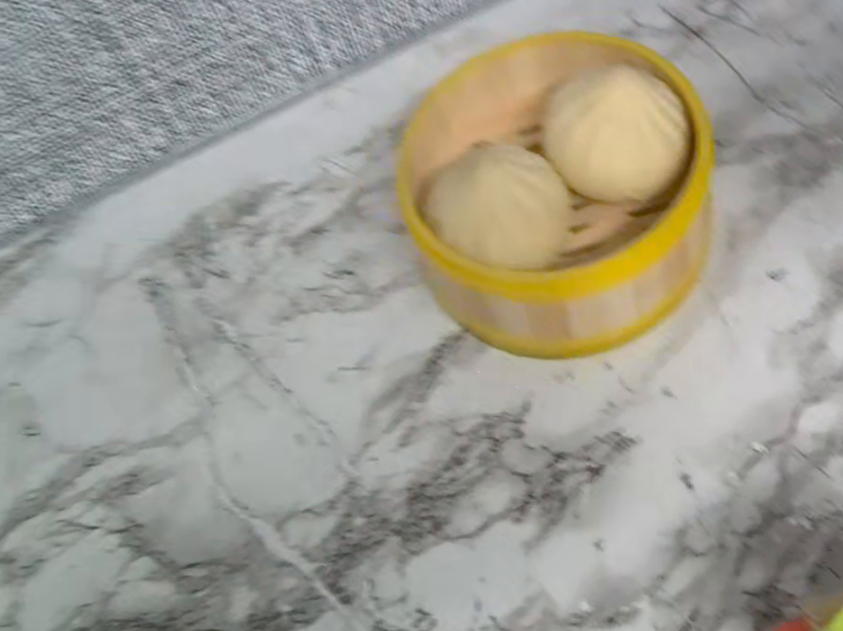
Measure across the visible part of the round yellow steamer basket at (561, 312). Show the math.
Real span ≈ 17.5 cm
Opposite edges: (555, 32), (555, 356)
Span in the image = 356 - 32 = 324 px
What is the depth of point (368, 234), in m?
0.476
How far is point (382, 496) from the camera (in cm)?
38.2
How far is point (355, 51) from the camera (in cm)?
59.6
